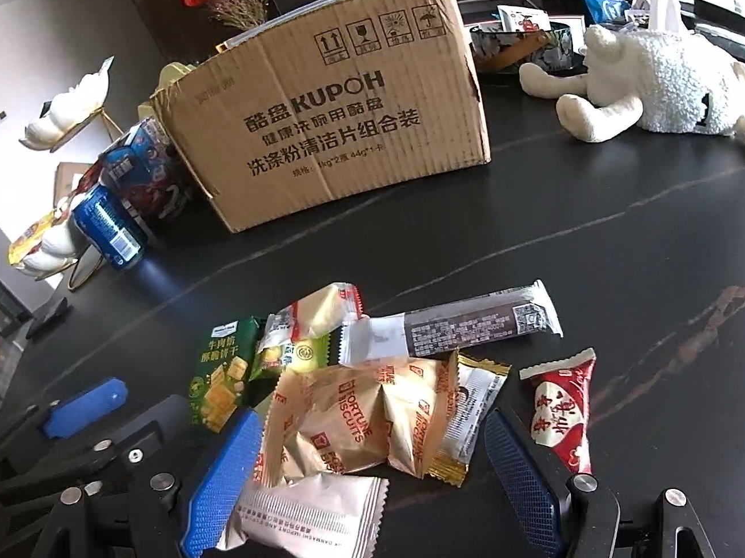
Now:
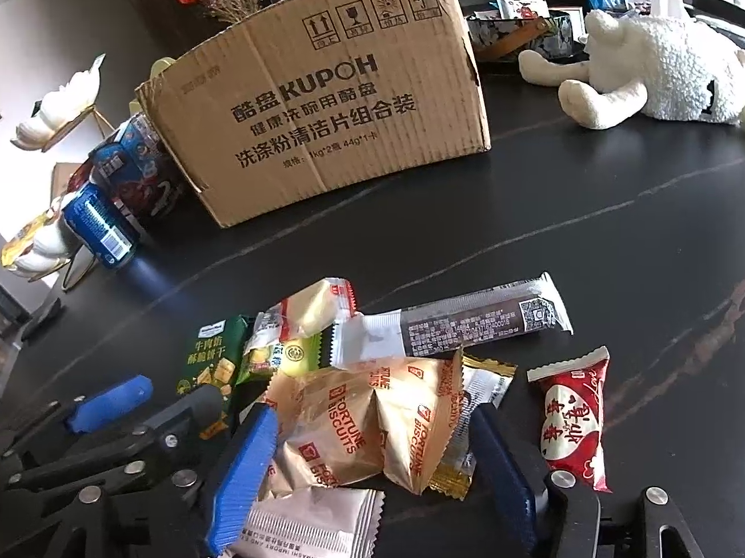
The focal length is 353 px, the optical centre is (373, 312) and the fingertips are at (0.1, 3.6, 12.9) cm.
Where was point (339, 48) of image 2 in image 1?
[349, 64]
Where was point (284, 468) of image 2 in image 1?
[296, 456]
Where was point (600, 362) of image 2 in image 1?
[587, 362]
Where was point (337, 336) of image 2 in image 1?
[345, 337]
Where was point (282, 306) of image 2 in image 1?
[292, 308]
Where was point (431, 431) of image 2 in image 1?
[430, 423]
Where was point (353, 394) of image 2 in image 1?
[361, 389]
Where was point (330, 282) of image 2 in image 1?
[338, 287]
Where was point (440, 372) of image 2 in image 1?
[437, 371]
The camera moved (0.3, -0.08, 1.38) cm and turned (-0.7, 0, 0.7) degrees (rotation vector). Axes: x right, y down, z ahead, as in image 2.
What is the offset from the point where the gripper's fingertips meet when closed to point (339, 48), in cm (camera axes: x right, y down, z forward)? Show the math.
Match in image 1: (349, 64)
Lens distortion: too large to triangulate
Depth ≈ 17.1 cm
Right of the camera ≈ -2.1 cm
Down from the camera ≈ -16.2 cm
Offset = (right, down, depth) - fingertips = (-2.1, -16.2, 17.1) - (0.1, 3.6, 12.9) = (-2.2, -19.8, 4.2) cm
Between the fingers? no
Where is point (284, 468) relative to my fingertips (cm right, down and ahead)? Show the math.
Match in image 1: (296, 456)
Lens distortion: too large to triangulate
Depth ≈ 11.0 cm
Right of the camera ≈ -3.1 cm
Down from the camera ≈ 5.4 cm
Offset = (right, down, depth) - fingertips = (-3.1, 5.4, 11.0) - (0.1, 3.6, 12.9) = (-3.2, 1.8, -1.9) cm
Between the fingers? maybe
